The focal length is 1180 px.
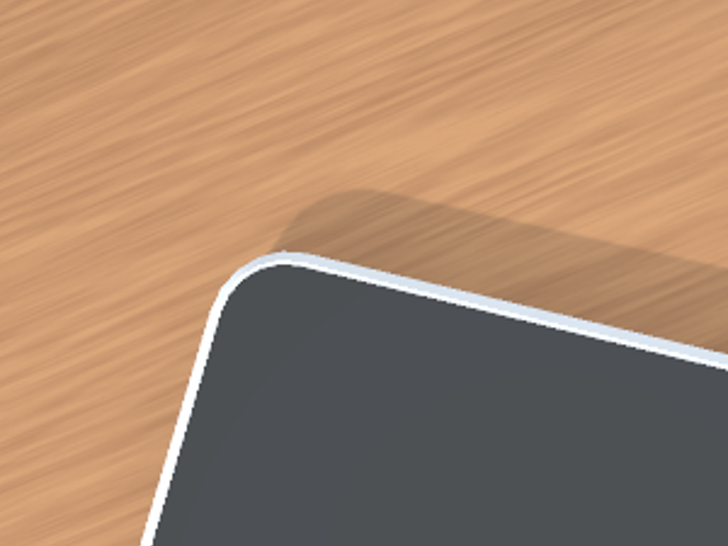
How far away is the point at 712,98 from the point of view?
14.9 cm

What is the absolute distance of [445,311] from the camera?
14.2 cm

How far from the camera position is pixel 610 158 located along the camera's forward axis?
0.150 metres

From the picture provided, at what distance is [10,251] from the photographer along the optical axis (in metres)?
0.165

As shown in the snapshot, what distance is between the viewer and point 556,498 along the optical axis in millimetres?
135
